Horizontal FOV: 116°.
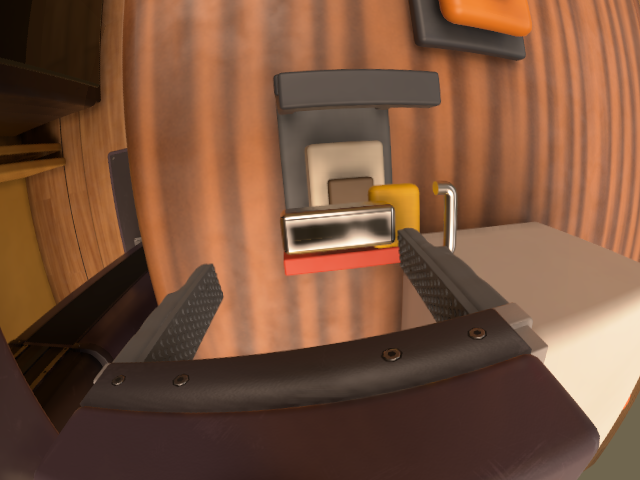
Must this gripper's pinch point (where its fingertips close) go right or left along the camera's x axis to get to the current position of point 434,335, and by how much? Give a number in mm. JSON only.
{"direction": "right", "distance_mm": 34}

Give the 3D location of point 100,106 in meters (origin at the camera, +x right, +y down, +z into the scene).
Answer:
(-0.920, -0.559, 1.024)

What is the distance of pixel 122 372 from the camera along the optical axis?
71 millimetres

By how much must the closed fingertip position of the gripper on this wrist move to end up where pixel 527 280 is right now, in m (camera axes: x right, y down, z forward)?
(0.171, 0.017, 0.027)

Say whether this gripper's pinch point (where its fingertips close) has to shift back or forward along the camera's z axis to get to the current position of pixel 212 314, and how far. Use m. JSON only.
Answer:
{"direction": "back", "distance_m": 0.019}

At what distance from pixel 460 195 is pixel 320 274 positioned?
19.8 cm

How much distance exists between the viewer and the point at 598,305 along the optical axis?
15.7 centimetres

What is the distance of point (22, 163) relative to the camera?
2.550 ft

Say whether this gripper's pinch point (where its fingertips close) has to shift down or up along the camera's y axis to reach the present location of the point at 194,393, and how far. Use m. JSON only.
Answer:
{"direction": "down", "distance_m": 0.020}

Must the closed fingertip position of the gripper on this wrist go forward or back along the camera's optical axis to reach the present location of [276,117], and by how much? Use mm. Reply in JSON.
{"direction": "forward", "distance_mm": 134}

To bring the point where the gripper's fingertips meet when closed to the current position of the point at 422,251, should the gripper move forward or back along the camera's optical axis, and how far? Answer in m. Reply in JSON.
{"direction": "back", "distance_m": 0.042}

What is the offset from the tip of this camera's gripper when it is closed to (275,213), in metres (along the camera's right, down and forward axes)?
(-0.041, -0.044, 0.162)

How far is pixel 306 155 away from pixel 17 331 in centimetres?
153.8

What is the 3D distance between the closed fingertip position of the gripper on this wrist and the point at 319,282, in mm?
194

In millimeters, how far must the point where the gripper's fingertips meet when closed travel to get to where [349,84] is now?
116

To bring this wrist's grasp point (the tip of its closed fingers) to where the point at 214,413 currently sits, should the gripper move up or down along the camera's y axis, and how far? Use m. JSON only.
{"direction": "down", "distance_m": 0.020}

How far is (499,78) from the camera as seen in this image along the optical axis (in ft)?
1.07

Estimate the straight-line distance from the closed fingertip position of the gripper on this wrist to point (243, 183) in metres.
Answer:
0.18

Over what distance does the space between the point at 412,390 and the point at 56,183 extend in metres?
1.62

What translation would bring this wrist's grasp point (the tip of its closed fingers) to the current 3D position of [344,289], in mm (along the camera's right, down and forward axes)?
(38, 45, 196)
